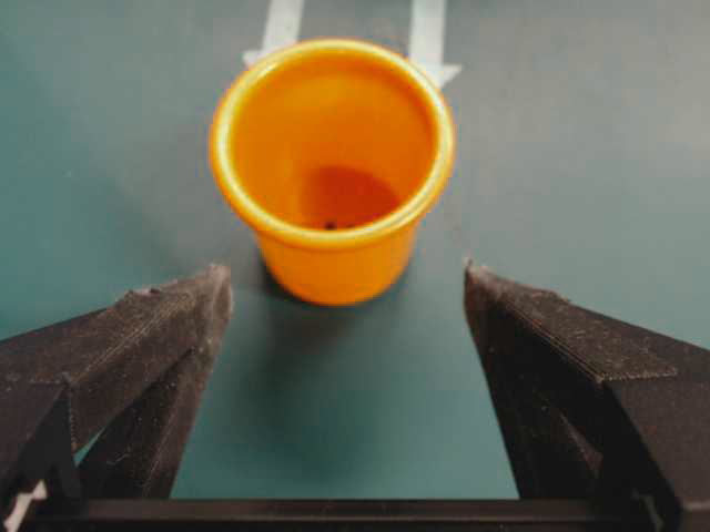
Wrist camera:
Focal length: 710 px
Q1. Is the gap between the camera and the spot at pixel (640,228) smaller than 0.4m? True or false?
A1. True.

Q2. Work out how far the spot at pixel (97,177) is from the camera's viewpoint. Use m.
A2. 0.224

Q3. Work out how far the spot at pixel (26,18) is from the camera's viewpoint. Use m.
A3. 0.260

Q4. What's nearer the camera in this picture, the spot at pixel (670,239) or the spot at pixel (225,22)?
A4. spot at pixel (670,239)

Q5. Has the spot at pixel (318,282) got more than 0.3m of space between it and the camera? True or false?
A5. False.

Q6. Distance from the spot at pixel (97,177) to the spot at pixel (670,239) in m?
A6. 0.180

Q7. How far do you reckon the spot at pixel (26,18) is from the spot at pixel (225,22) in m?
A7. 0.074

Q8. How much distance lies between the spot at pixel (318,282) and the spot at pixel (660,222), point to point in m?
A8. 0.113

